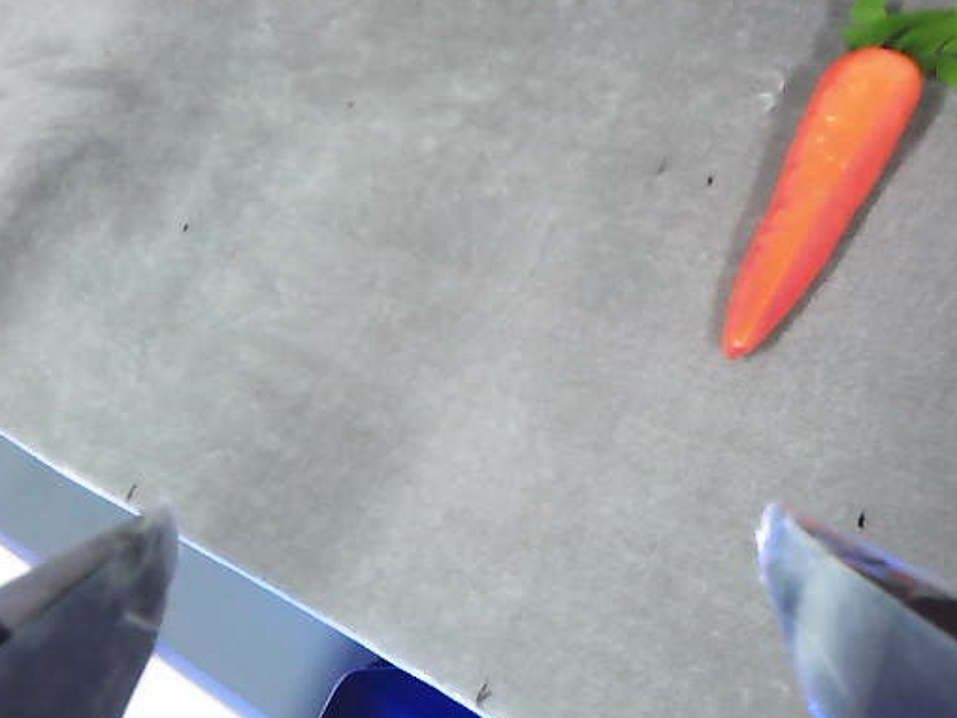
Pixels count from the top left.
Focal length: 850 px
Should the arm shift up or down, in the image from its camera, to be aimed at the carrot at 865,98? Up
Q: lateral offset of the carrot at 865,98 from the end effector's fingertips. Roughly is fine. Right by 154 millimeters
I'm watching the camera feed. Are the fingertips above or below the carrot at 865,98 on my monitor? Below
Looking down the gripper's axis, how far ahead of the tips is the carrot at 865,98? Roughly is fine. 237 millimeters
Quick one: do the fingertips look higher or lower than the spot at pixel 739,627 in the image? Higher
